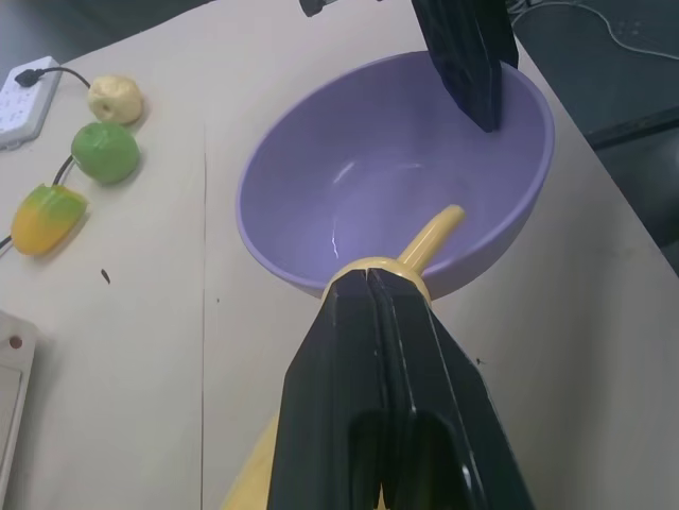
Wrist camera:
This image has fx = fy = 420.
Let me know the depth of pixel <282, 214>. [cm] Format: JSON
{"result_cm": 21.0}
Of pixel <72, 269> and pixel <576, 298>, which lies nearer to the camera? Format: JSON
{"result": "pixel <576, 298>"}
distance from camera to pixel <199, 336> (cm)? Format: JSON
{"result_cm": 34.8}
Of pixel <143, 173> and pixel <594, 278>, which is a longer way from the camera? Format: JSON
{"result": "pixel <143, 173>"}
How far back from the lens is pixel <38, 22> (cm)? Format: JSON
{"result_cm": 83.5}
Now find how far pixel <199, 336> is from pixel <594, 278>. [cm] Format: JSON
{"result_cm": 29.6}
Not the pixel distance, the real one: how far is pixel <143, 173> from pixel <38, 22> (cm)? Format: JSON
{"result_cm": 62.1}
